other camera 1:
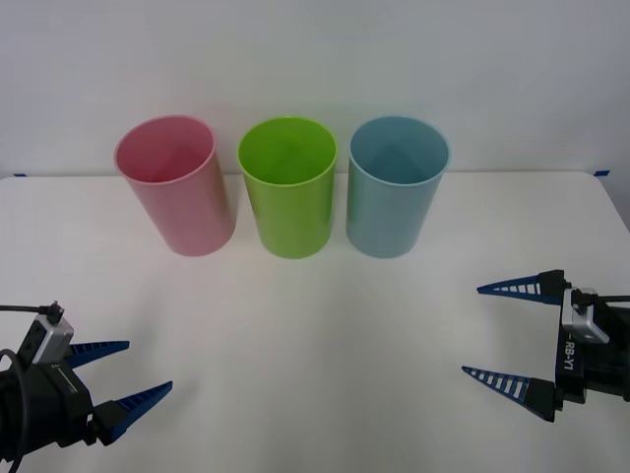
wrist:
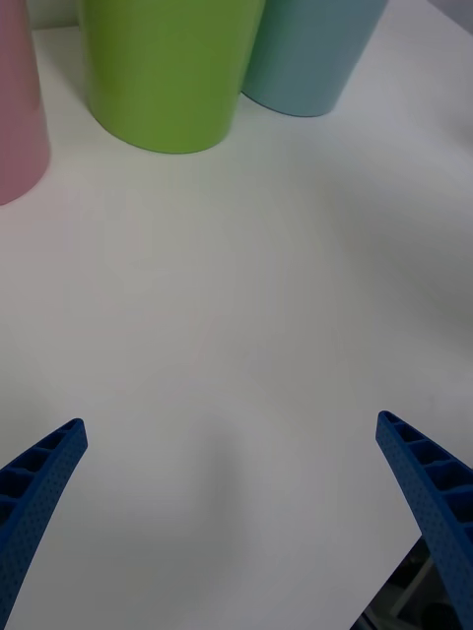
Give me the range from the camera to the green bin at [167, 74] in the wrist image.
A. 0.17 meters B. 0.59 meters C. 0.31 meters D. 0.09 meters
C.
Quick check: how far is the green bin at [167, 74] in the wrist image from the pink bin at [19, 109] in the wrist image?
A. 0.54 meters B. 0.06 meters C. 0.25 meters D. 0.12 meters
D.
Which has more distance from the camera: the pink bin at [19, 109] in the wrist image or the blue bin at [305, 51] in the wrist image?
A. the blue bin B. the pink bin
A.
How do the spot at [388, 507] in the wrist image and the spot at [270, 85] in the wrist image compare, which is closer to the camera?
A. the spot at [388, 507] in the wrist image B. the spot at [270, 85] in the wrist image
A.
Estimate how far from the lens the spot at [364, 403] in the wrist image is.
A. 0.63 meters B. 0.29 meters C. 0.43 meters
B.
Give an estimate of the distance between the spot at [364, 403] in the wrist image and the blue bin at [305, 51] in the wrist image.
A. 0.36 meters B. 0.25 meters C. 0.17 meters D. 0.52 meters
A.
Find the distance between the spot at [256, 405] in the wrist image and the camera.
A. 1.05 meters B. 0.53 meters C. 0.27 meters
C.
